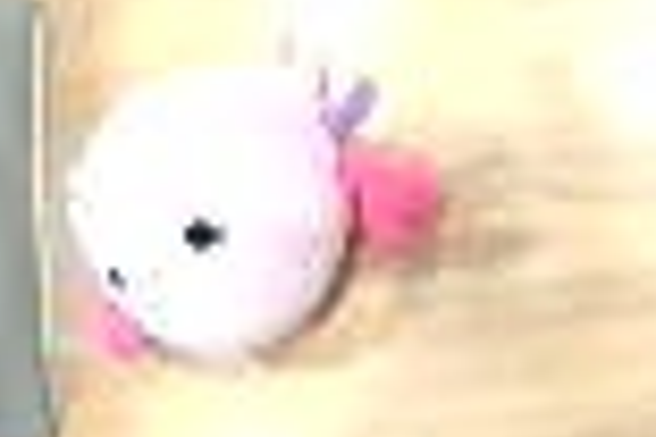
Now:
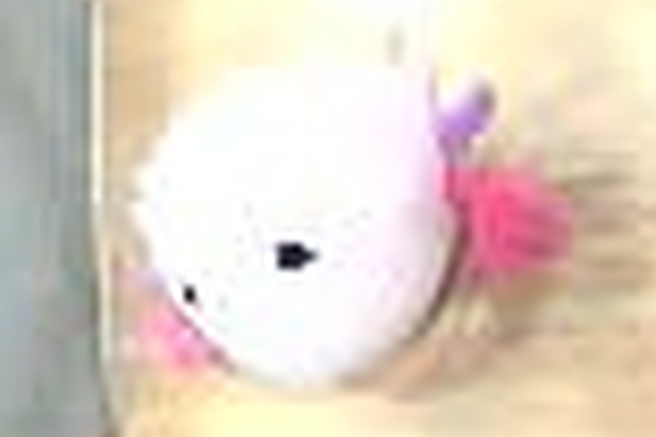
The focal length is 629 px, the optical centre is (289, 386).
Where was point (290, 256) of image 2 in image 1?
[197, 233]
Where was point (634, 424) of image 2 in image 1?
[551, 384]
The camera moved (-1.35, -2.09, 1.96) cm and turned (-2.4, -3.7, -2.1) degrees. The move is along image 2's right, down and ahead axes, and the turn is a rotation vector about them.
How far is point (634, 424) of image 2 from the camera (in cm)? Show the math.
Same point in image 1: (551, 384)
Lens distortion: too large to triangulate
Estimated depth ≈ 21.2 cm
